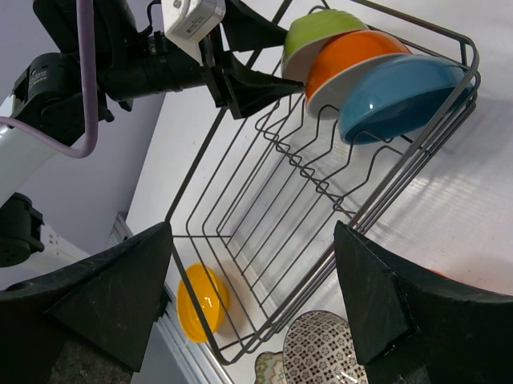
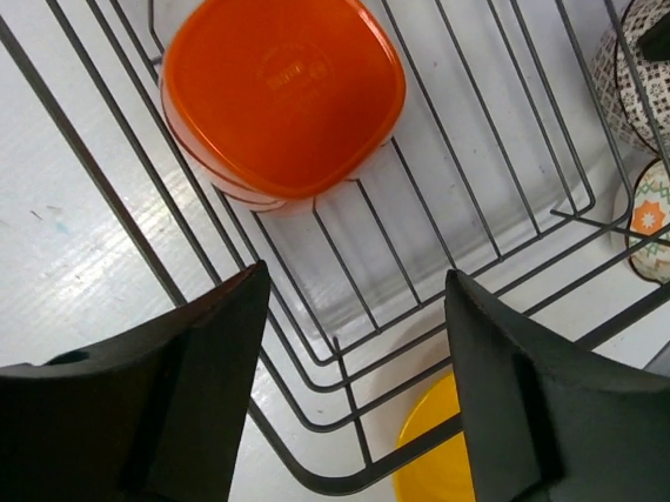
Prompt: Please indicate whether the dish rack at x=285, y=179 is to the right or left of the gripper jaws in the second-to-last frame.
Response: right

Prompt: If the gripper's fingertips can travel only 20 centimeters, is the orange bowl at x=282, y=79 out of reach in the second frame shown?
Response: no

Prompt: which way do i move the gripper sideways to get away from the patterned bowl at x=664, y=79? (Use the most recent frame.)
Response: left

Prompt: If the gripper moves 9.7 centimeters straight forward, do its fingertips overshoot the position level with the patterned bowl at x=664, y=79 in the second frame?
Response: no

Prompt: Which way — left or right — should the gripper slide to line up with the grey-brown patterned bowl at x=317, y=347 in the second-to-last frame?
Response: right

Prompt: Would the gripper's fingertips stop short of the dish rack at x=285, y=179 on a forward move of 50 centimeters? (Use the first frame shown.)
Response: no

